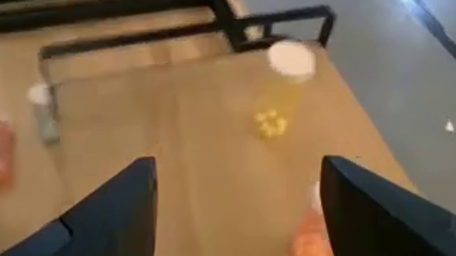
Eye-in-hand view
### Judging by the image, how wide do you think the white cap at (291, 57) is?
To fit around the white cap at (291, 57), the fingers should spread 2.5 centimeters.

